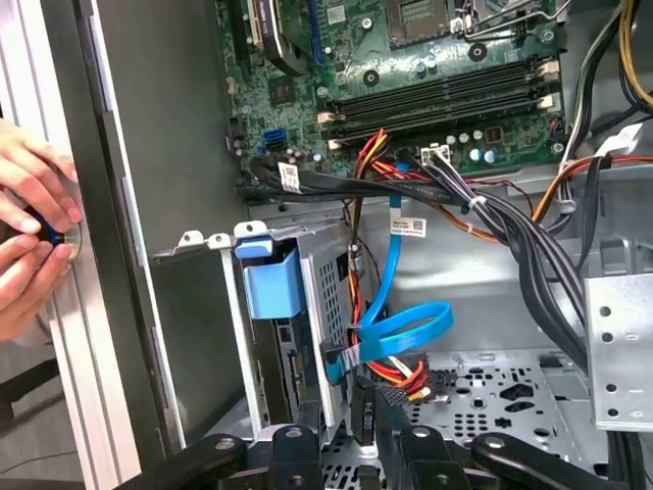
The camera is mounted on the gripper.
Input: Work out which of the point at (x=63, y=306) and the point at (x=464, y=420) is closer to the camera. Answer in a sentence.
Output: Pretty sure it's the point at (x=464, y=420).
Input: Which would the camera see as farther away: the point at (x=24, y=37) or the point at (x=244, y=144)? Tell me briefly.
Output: the point at (x=24, y=37)
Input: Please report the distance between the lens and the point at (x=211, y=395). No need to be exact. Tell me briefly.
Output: Somewhere near 26 centimetres.
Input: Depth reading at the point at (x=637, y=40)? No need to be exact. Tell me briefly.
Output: 25 centimetres from the camera.
